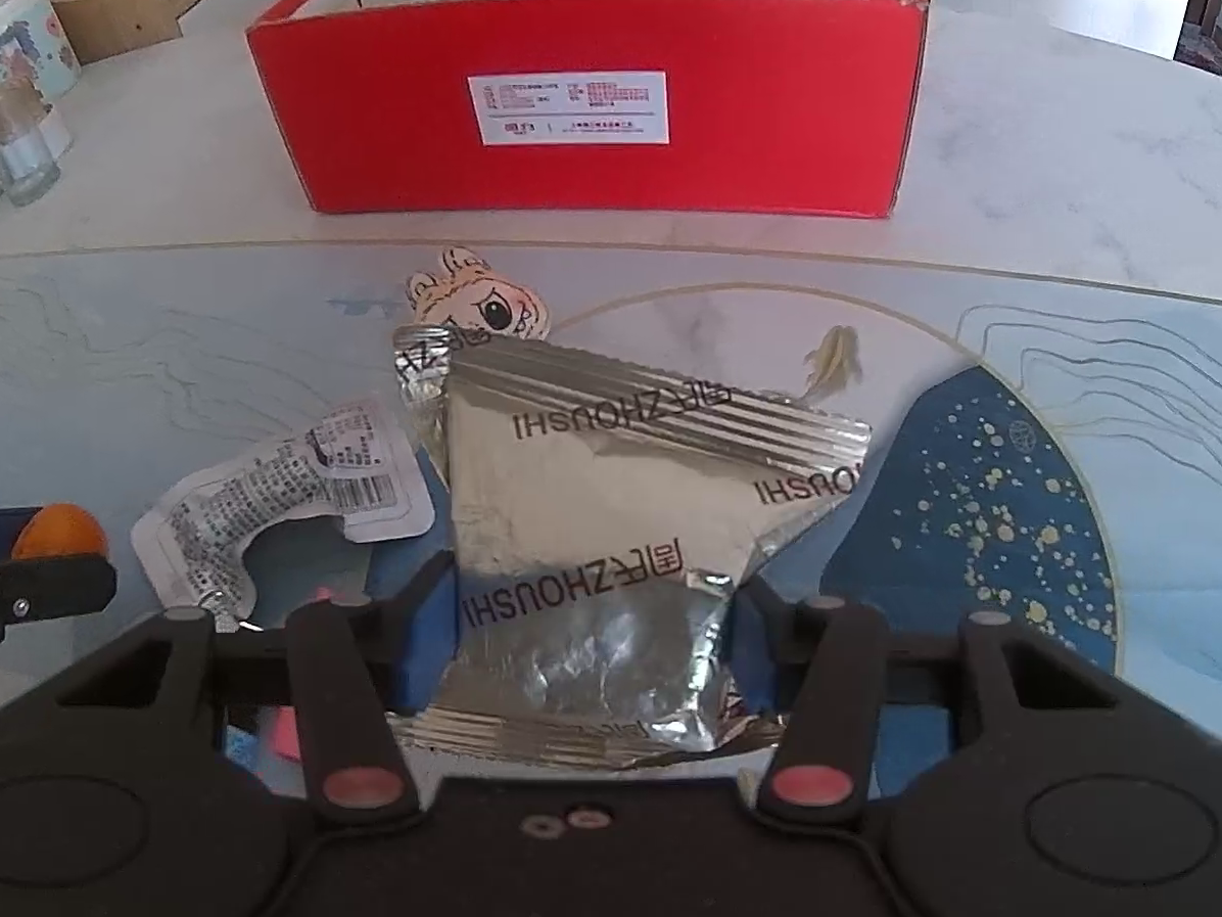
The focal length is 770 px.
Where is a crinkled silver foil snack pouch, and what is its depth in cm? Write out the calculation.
Pixel: (620, 497)
Edges: (581, 724), (664, 372)
Apparent size = √((664 - 581)² + (724 - 372)²) = 362 px
Physical size ≈ 6.6 cm
Depth = focal length · physical size / apparent size = 770 · 6.6 / 362 = 14.0 cm
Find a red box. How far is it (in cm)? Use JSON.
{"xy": [649, 40], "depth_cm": 26.0}
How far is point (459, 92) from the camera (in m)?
0.292
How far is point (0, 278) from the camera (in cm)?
38.8
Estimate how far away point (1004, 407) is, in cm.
24.5
